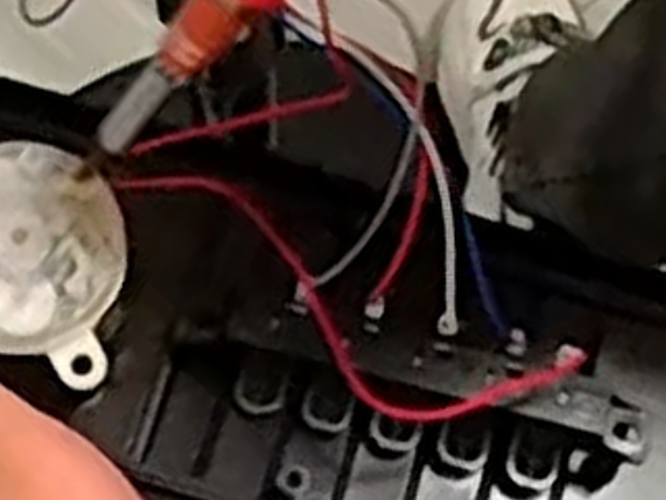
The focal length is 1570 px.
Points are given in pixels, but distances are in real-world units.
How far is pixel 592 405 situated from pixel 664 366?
1.63 inches

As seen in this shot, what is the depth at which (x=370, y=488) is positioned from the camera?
408mm

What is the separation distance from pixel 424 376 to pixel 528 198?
0.492m

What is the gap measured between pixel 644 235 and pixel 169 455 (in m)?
0.483

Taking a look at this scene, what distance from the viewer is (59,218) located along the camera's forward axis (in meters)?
0.381

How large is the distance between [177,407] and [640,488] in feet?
0.407

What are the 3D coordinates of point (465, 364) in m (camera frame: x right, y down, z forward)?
(0.032, 0.028, 0.386)

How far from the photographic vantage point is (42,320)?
1.236 feet

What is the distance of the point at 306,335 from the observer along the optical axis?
38.9cm

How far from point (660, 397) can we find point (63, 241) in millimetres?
164

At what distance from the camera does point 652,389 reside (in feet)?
1.392

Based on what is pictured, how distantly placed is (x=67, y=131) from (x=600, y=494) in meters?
0.168

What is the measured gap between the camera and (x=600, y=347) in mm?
425

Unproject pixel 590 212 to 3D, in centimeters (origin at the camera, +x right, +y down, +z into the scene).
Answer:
(13.7, -2.0, 85.9)

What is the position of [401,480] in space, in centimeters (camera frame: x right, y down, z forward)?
(1.8, 6.0, 40.7)

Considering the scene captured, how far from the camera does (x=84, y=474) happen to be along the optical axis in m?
0.358

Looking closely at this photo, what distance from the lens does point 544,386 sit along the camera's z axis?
0.385 m

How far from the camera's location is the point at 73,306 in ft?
1.244
